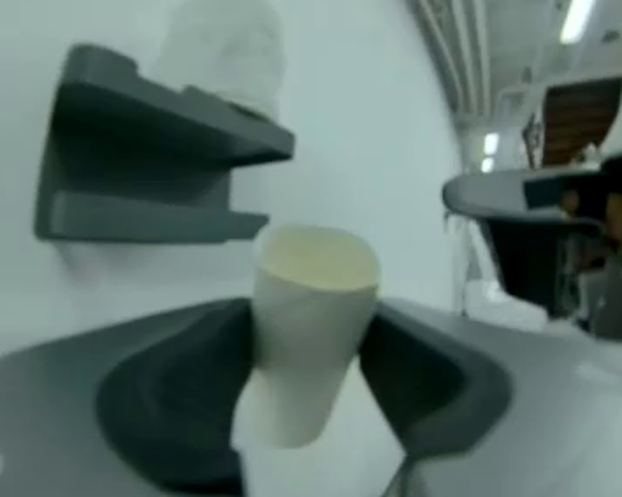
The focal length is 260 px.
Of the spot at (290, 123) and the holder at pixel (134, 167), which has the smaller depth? It looks like the holder at pixel (134, 167) is nearer.
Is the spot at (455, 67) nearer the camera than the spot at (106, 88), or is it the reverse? The spot at (106, 88) is nearer the lens.
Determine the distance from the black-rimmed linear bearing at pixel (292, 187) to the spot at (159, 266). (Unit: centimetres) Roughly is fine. This image doesn't seem to have a black-rimmed linear bearing in it.
